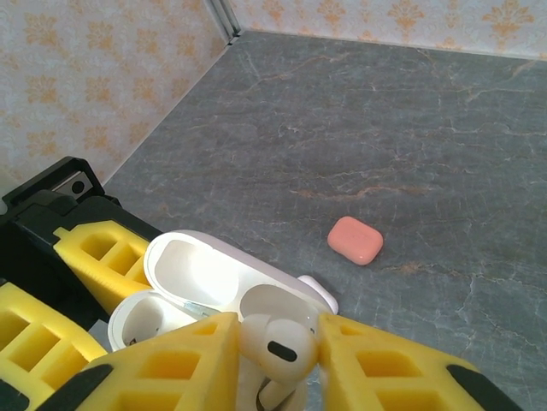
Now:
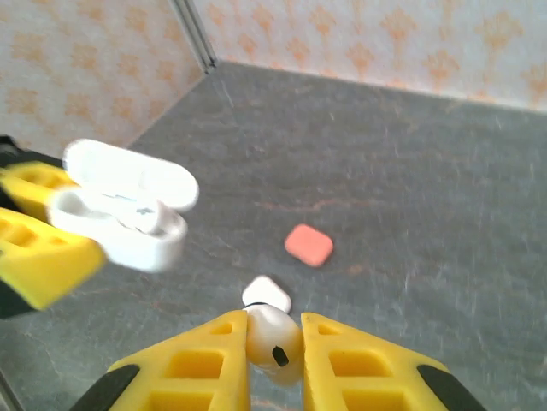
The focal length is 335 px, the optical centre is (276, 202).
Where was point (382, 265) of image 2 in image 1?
[441, 262]
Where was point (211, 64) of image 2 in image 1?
[234, 34]
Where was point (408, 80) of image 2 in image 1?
[464, 39]
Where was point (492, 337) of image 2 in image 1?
out of view
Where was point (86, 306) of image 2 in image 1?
hidden
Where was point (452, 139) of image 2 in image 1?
[523, 110]
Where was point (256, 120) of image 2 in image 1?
[288, 95]
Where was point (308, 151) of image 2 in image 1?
[349, 129]
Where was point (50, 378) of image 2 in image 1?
hidden
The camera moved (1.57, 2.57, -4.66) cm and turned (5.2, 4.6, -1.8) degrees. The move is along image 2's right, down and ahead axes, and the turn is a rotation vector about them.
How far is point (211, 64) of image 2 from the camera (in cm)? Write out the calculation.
In image 1: (234, 34)
Lens distortion: small
Corrected for the turn = (234, 34) rotated by (-5.2, -4.6, 1.8) degrees = (213, 67)
Shift in y = 67 - 64 = 3 px, too small to triangulate
Depth by eye ~ 87.3 cm
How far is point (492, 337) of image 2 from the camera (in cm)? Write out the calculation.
In image 1: out of view, so can't triangulate
Depth by eye ~ 32.9 cm
